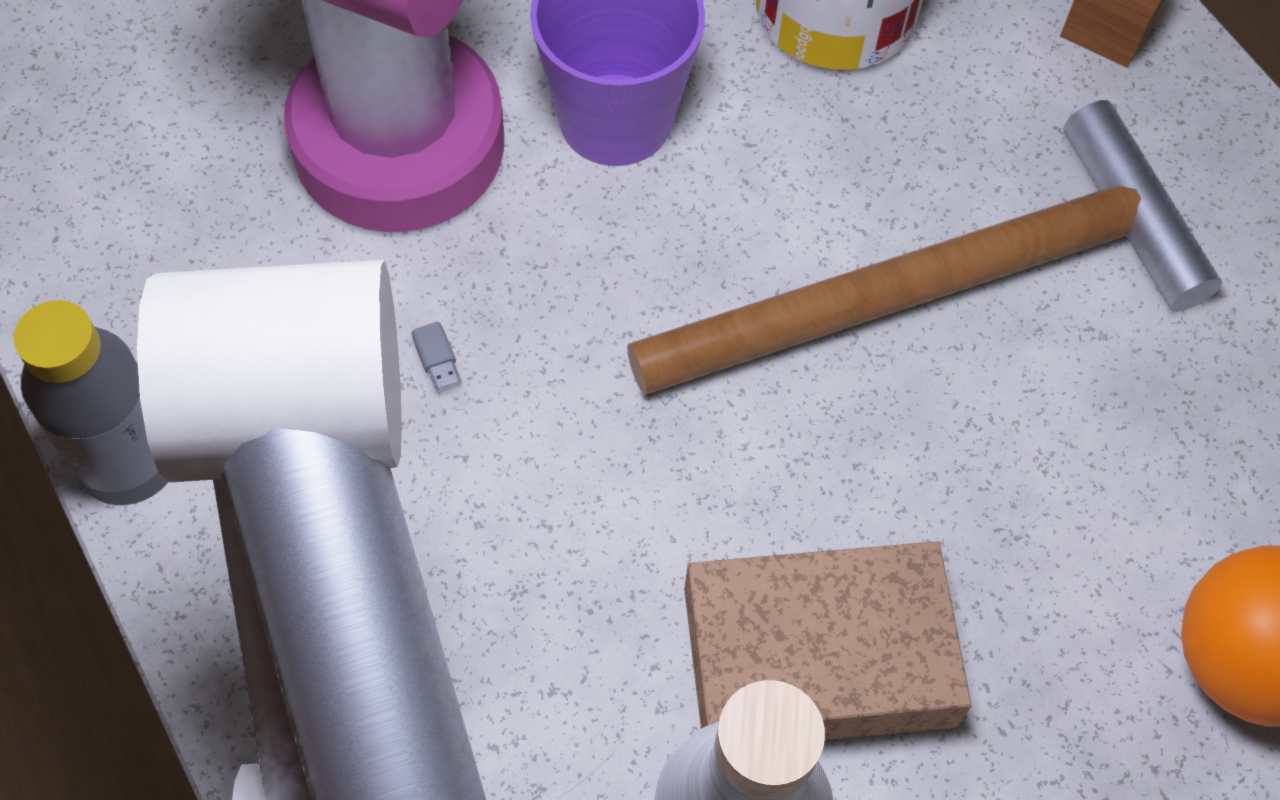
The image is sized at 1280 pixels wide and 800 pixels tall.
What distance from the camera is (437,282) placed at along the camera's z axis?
2.619ft

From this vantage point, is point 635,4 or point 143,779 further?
point 143,779

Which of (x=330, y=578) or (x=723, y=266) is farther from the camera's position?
(x=723, y=266)

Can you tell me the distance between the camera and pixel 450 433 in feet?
2.50

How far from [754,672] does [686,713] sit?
43 millimetres

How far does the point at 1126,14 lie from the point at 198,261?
0.48 m

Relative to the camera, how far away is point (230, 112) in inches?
33.05

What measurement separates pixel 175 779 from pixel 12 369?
81.6 cm

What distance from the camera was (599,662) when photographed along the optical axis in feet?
2.35

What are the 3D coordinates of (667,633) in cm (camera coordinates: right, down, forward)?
(1.2, 10.1, 72.2)

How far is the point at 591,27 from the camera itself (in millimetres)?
822

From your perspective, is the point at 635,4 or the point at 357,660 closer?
the point at 357,660

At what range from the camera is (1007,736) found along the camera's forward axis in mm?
706

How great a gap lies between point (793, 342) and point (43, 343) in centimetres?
32.8

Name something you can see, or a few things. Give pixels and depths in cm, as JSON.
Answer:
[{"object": "box", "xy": [832, 635], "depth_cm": 68.8}, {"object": "cup", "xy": [616, 53], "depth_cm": 84.0}]

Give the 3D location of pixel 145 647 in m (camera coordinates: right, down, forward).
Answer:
(-0.212, 0.106, 0.713)

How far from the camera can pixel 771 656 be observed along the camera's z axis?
0.68 metres

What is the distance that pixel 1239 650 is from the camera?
0.67 m
